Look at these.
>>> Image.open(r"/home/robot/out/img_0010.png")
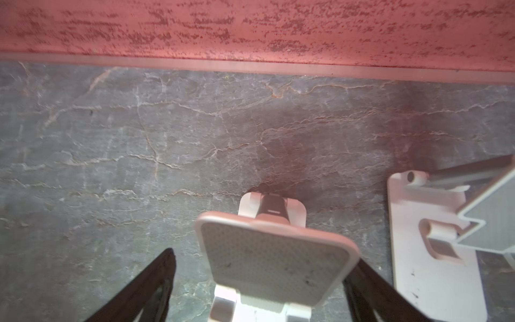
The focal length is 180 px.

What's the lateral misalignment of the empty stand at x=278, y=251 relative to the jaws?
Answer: Right 1.1 cm.
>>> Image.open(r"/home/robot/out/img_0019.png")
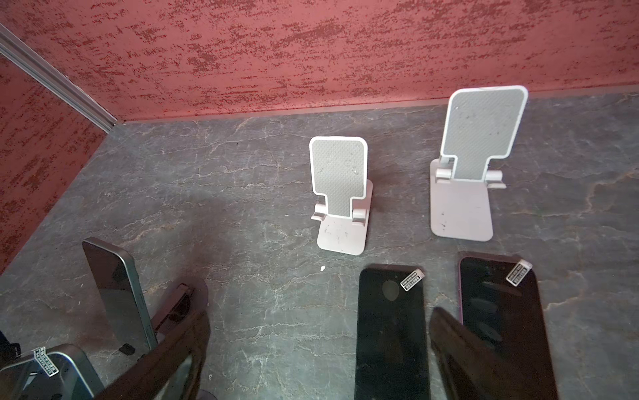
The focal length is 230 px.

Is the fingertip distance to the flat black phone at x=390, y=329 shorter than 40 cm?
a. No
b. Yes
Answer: b.
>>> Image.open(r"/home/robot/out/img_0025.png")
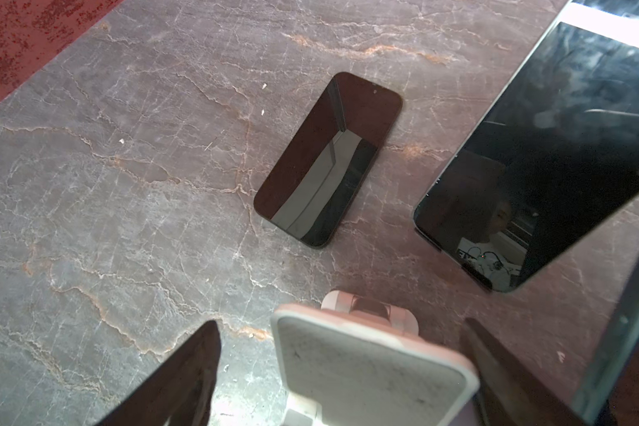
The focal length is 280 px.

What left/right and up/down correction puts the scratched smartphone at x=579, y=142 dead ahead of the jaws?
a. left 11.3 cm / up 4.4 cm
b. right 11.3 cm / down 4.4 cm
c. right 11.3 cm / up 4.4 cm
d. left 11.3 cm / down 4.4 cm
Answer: c.
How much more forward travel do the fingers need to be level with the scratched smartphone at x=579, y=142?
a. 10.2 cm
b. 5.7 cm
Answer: b.
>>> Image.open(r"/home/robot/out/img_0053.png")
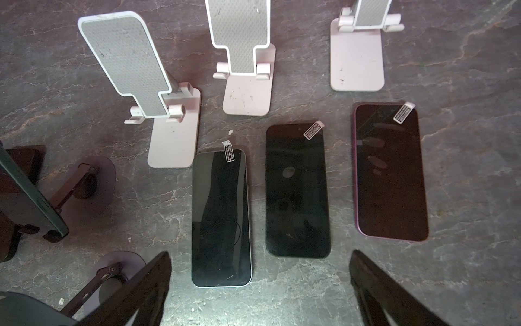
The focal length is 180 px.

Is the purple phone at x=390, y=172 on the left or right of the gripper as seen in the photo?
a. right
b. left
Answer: a.
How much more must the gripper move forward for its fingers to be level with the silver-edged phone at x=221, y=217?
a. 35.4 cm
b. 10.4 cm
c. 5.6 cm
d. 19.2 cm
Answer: b.
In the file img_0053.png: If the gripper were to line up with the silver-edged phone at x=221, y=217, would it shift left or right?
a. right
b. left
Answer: b.
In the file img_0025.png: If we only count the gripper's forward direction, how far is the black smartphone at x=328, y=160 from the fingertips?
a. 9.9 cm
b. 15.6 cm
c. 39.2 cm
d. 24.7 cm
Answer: b.
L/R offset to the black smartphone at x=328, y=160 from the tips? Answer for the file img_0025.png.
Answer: Left 0.3 cm.
